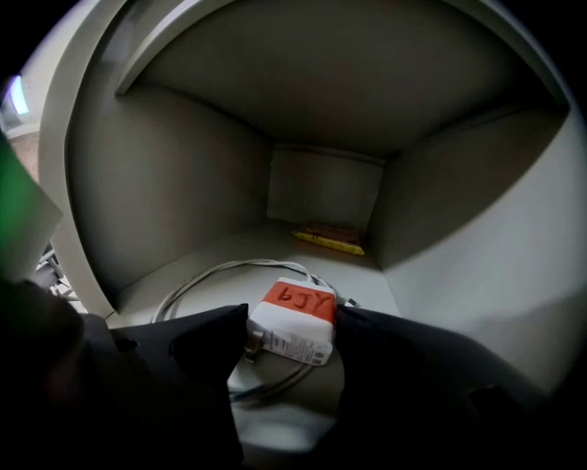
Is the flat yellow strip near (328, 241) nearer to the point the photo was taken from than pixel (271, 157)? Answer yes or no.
Yes.
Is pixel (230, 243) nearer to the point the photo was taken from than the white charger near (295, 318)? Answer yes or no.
No.
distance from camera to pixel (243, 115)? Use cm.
17.0 centimeters from the camera.
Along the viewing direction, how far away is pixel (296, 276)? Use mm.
About 171 millimeters.
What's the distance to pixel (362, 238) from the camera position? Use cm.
Estimated at 34.5 centimeters.
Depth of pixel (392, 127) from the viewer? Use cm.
I'd say 13.0 centimeters.
